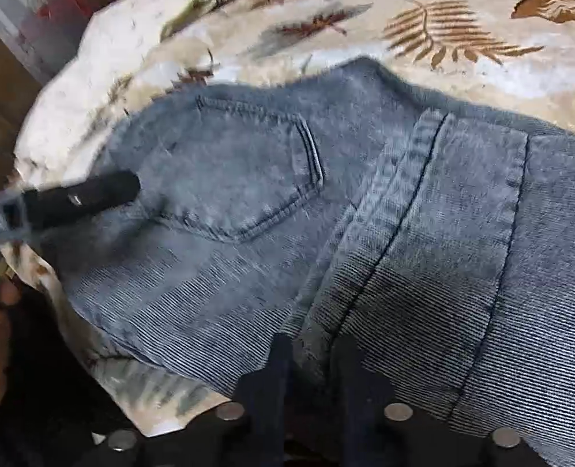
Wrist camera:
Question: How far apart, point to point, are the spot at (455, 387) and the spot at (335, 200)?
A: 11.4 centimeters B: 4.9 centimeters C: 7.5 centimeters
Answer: A

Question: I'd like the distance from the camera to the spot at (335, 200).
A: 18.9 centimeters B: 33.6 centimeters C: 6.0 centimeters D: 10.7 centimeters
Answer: A

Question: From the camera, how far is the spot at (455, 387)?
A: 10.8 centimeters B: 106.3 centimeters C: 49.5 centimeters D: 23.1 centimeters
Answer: A

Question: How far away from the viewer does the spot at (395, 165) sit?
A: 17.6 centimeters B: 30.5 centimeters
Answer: A

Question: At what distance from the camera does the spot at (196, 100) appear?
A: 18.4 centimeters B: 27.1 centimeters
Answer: B

